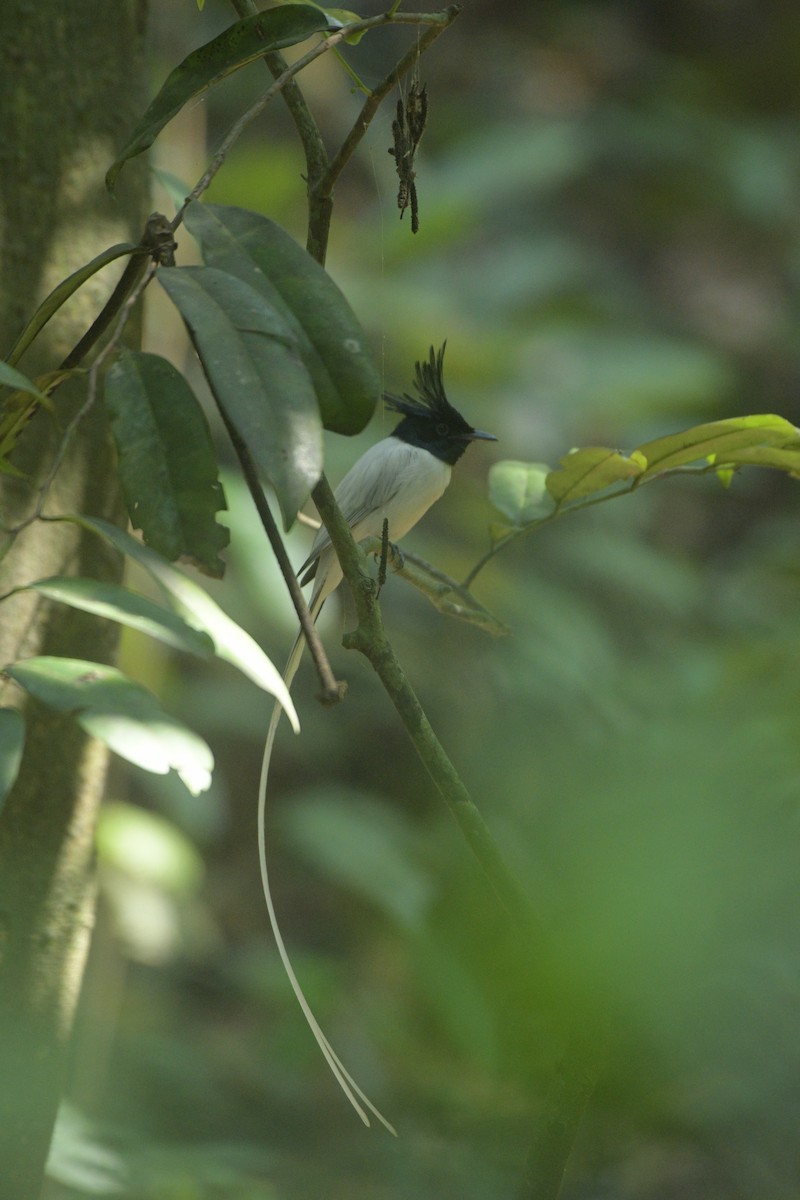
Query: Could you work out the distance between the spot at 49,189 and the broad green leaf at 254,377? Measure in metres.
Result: 0.282
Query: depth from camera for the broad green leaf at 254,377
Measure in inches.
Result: 32.5
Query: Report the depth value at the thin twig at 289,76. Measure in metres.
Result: 0.880
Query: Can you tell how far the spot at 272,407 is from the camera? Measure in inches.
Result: 32.1
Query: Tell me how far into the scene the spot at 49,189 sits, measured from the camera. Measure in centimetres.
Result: 104.0
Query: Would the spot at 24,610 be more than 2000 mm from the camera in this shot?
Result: No
